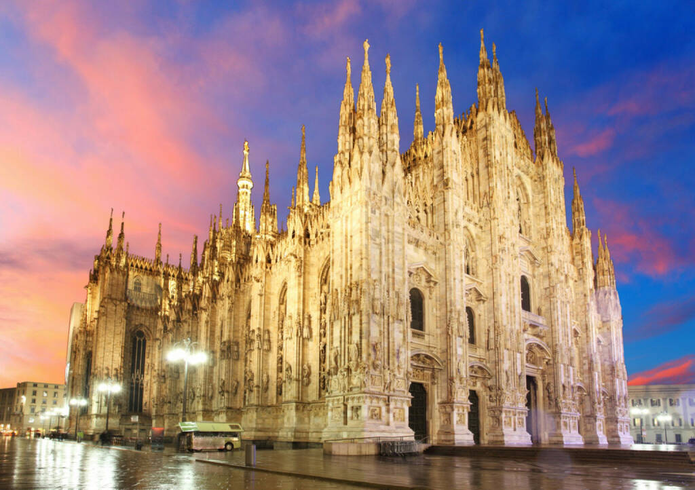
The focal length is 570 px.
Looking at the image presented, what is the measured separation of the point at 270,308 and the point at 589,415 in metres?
26.2

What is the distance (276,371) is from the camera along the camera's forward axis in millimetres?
41781

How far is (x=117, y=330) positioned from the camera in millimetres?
68375

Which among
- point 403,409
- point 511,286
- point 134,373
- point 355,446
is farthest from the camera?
point 134,373

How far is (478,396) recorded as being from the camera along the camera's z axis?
123ft

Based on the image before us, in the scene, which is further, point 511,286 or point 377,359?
point 511,286

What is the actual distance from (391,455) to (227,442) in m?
12.6

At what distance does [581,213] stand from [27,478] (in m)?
47.5

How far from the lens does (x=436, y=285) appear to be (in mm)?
36219

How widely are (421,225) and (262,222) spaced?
1651cm

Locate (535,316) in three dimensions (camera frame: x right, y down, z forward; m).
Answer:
(14.03, 5.33, 42.72)

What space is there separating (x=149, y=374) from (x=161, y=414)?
1282cm

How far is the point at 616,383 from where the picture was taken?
48656 mm

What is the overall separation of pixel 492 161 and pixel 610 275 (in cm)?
1839

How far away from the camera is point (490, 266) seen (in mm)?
39625

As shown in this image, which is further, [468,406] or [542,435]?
[542,435]

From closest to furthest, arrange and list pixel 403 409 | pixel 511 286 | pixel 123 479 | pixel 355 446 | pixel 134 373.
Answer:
pixel 123 479
pixel 355 446
pixel 403 409
pixel 511 286
pixel 134 373

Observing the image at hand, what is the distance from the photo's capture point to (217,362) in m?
50.2

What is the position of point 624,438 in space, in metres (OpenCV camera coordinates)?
(22.86, 16.02, 47.41)

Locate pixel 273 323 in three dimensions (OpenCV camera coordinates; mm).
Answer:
(-5576, 5881, 43031)

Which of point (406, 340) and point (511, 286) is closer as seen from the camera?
point (406, 340)

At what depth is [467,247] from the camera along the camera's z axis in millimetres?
40531

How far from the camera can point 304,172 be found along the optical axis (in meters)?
43.2
